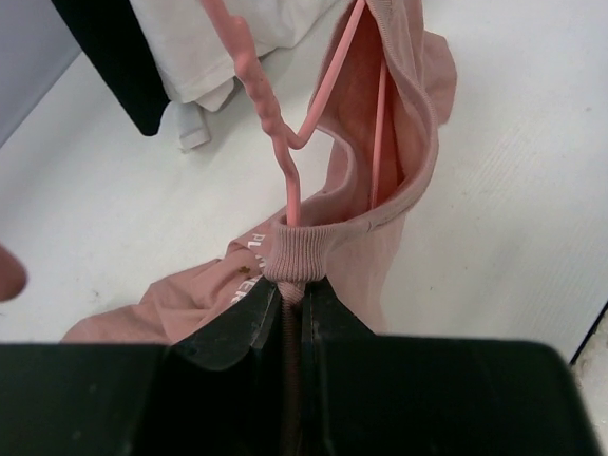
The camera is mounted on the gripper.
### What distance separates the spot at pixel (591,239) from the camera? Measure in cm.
34.9 cm

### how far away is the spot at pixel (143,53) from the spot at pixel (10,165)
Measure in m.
0.327 m

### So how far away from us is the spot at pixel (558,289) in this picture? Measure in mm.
344 mm

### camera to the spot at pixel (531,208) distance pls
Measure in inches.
14.5 in

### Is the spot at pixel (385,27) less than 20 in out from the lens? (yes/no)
yes

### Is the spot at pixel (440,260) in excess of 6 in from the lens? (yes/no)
yes

